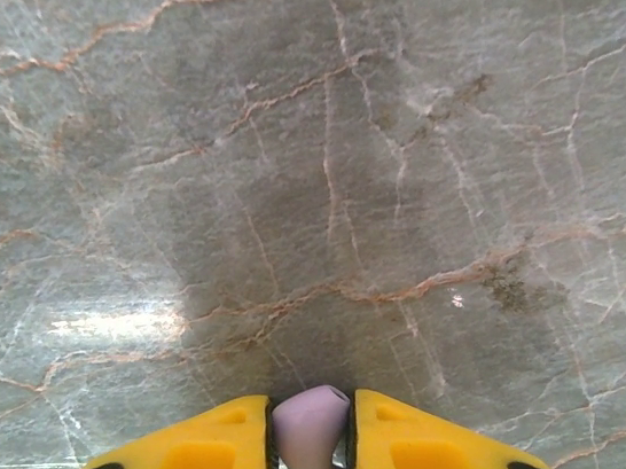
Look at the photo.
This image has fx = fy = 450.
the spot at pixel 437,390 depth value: 9.1 cm
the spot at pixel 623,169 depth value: 7.6 cm
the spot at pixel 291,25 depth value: 6.8 cm
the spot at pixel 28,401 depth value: 9.0 cm
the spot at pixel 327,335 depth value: 8.6 cm
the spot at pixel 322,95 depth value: 7.1 cm
